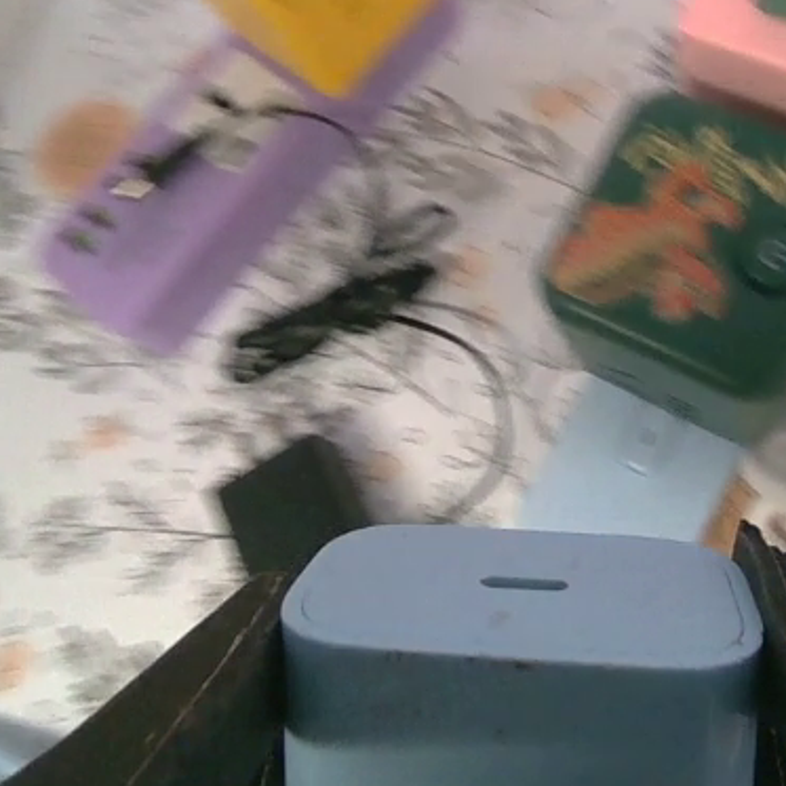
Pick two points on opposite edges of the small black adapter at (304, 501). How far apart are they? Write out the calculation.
True size ≈ 3.6 cm
Edges: (232, 537), (351, 478)
Apparent size = √((351 - 232)² + (537 - 478)²) = 133 px
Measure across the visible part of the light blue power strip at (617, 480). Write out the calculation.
True size ≈ 4.3 cm
Edges: (553, 449), (706, 524)
Apparent size = √((706 - 553)² + (524 - 449)²) = 170 px
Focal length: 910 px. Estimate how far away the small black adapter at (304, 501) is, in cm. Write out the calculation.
Depth = focal length × true size / apparent size = 910 × 3.6 / 133 = 24.6 cm
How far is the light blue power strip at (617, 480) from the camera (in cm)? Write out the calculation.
Depth = focal length × true size / apparent size = 910 × 4.3 / 170 = 23.0 cm
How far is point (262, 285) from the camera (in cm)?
30.1
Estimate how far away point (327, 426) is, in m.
0.281
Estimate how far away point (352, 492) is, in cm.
25.6
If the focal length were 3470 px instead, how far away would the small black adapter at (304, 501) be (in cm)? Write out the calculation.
Depth = focal length × true size / apparent size = 3470 × 3.6 / 133 = 93.9 cm
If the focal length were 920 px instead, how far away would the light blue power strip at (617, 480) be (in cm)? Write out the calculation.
Depth = focal length × true size / apparent size = 920 × 4.3 / 170 = 23.3 cm
